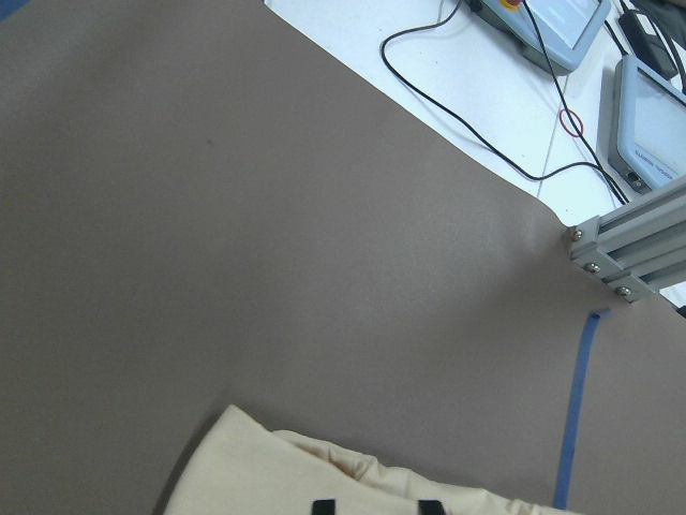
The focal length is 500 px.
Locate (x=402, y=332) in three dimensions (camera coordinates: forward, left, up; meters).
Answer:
(0.297, -0.035, -0.043)

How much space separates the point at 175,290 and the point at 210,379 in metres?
0.05

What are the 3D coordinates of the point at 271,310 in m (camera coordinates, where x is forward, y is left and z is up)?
(0.266, 0.038, -0.027)

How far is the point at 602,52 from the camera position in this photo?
0.73 meters

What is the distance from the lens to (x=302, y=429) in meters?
0.25

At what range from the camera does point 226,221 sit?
10.75 inches

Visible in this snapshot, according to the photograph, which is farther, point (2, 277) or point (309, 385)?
point (309, 385)

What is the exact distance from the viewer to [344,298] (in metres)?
0.29

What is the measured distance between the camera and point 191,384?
0.23m

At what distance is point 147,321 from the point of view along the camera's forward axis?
0.24 metres

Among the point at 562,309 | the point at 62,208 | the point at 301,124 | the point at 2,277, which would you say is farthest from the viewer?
the point at 562,309

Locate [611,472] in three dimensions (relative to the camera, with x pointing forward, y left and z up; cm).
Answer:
(32.9, -17.8, -14.0)

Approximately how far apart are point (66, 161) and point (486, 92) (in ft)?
1.52

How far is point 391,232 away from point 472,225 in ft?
0.23

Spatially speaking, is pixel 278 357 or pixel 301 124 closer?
pixel 278 357

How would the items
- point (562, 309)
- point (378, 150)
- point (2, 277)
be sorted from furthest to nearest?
point (562, 309)
point (378, 150)
point (2, 277)

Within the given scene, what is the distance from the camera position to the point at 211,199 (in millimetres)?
274

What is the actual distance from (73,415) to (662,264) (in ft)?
1.26

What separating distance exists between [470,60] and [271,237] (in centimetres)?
40.8

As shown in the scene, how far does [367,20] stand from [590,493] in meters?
0.45

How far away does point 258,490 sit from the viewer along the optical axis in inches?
9.08

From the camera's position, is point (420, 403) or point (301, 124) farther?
point (301, 124)

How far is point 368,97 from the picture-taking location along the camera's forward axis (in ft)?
1.17
